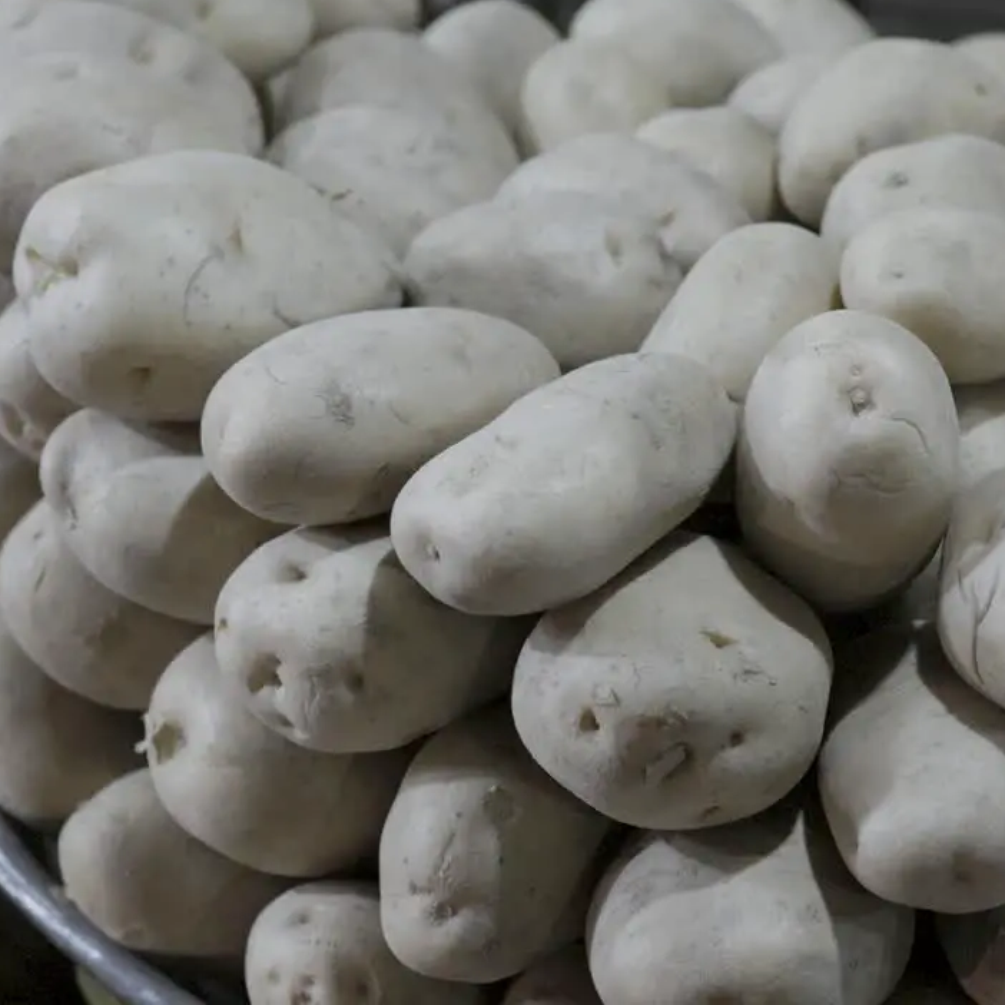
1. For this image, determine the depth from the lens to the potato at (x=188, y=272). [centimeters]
It's roughly 63.8cm from the lens.
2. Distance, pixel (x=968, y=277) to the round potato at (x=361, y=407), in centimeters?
That's roughly 16.7cm.
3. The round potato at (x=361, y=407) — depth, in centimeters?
Maybe 60.6cm.
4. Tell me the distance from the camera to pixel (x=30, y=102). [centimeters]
About 68.7cm from the camera.
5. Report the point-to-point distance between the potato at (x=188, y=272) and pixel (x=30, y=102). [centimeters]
approx 9.4cm
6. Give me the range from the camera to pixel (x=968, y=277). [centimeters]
Its depth is about 63.5cm.
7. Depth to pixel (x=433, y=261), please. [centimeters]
The depth is 67.8cm.
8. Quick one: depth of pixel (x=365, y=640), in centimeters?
59.8cm.
